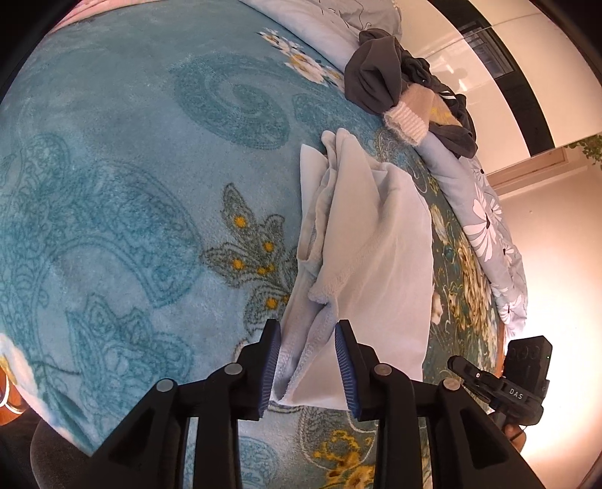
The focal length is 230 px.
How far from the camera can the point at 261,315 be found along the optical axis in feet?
0.468

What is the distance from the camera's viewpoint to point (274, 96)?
200mm

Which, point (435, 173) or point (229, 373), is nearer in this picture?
point (229, 373)

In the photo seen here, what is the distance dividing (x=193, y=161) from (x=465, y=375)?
0.351 meters

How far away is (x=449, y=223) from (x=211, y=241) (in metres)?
0.469

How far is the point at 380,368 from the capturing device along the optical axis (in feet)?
0.247

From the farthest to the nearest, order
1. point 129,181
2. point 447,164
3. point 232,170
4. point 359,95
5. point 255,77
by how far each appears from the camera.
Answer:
point 447,164 > point 359,95 > point 255,77 > point 232,170 > point 129,181

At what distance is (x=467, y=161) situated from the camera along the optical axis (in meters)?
0.565

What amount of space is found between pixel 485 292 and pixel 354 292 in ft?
2.146

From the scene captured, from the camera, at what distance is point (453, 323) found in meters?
0.318

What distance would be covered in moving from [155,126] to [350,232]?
0.165m

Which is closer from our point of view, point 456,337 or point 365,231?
point 365,231

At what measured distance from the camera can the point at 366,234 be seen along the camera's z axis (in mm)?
163

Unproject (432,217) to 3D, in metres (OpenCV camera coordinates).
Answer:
(0.226, -0.083, 0.359)

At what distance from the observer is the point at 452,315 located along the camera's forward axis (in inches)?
12.68

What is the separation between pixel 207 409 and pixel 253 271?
9.9 centimetres

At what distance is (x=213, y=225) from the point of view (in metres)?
0.136

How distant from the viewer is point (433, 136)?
1.201 feet

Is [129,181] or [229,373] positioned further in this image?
[129,181]

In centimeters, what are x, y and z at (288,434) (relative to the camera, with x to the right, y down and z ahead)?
(-1.2, 11.9, 13.0)

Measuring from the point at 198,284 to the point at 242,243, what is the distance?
39 millimetres

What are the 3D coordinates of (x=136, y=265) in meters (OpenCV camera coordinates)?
(-0.093, 0.000, 0.104)

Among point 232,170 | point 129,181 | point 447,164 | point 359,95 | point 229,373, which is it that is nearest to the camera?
point 229,373
